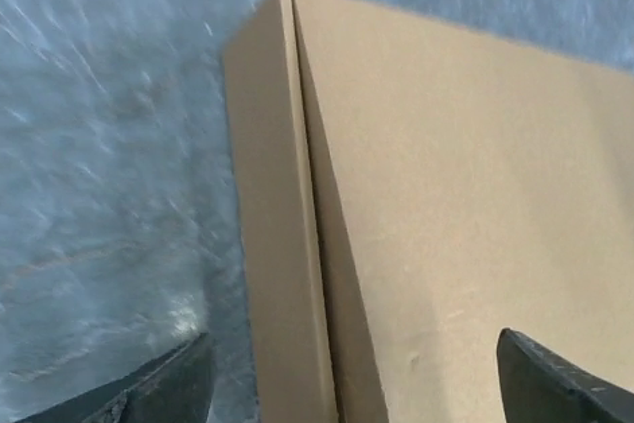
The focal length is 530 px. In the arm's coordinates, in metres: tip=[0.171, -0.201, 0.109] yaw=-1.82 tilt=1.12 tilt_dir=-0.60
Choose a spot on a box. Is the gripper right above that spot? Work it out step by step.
Box: at (451, 185)
Where the gripper would land: (225, 347)
Offset right in the image ≈ 0.063 m
Offset up in the image ≈ 0.065 m
Image right, in the arm's axes = (cos(yaw), sin(yaw)) = (cos(-1.82), sin(-1.82)) = (-0.247, -0.969)
Image up, in the arm's axes = (-sin(yaw), cos(yaw)) = (0.969, -0.247)
Move = offset right × image right + offset up × image up = 0.063 × (-0.247, -0.969) + 0.065 × (0.969, -0.247) = (0.047, -0.077) m
Goal = tip + move = (0.171, -0.201) + (0.047, -0.077) = (0.218, -0.278) m
Length of the move = √(0.047² + (-0.077)²) = 0.090 m
Lined up (within 0.02 m)? 0.090 ≥ 0.02, so no
